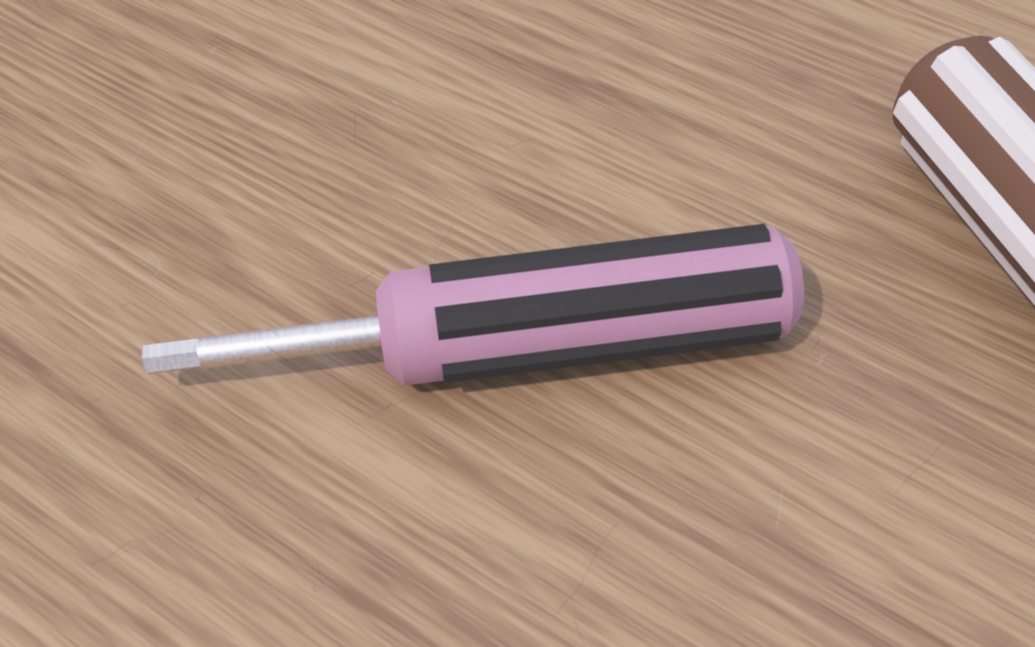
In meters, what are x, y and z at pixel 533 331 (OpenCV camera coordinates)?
(0.003, 0.001, 0.229)

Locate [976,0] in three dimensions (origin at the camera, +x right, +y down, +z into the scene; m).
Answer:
(0.107, -0.075, 0.305)

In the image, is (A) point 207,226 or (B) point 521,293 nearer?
(B) point 521,293

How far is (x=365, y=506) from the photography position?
0.23m

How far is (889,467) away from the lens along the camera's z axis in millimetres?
230

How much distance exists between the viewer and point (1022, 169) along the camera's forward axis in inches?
9.43

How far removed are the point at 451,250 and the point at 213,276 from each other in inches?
1.87

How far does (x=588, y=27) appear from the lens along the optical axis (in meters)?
0.30

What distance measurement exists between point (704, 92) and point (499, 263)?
83 millimetres

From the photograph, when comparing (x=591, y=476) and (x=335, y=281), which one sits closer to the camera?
(x=591, y=476)

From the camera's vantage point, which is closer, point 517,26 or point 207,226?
point 207,226

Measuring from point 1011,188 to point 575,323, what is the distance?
8.5 cm

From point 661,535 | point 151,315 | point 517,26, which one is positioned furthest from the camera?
point 517,26

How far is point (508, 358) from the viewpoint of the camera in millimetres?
231

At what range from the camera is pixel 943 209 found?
0.27 meters

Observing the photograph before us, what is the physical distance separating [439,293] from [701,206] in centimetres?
6.7

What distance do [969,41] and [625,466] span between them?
0.11 m

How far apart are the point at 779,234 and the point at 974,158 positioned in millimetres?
44

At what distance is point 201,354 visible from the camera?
9.13 inches

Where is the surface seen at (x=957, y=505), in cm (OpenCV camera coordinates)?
(7.6, 3.1, 22.5)

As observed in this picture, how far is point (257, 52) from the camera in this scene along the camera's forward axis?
30.0cm

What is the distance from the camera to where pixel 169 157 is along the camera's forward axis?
28.0 centimetres

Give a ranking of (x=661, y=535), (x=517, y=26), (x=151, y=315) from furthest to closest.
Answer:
(x=517, y=26), (x=151, y=315), (x=661, y=535)
